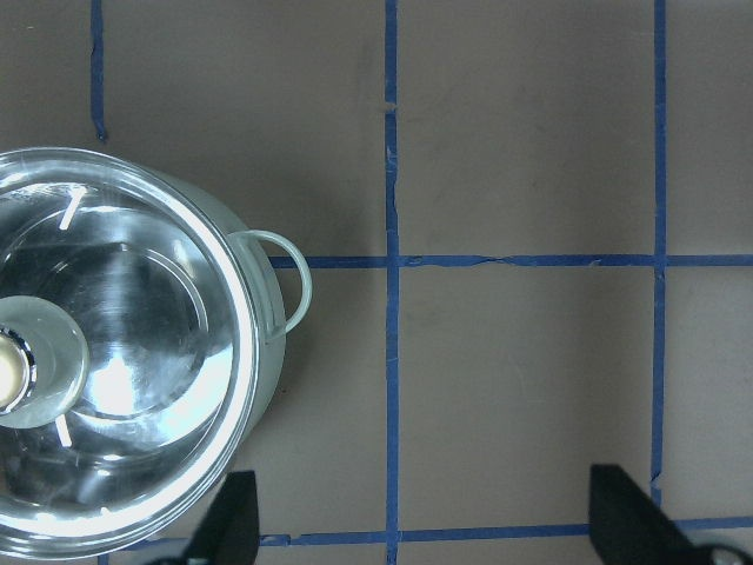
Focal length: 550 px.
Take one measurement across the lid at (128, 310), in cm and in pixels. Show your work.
Actual size ≈ 23.1 cm
Edges: (128, 164), (128, 543)
Apparent size = 543 − 164 = 379 px
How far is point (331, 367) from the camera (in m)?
0.463
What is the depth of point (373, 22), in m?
0.458
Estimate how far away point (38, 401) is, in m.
0.274
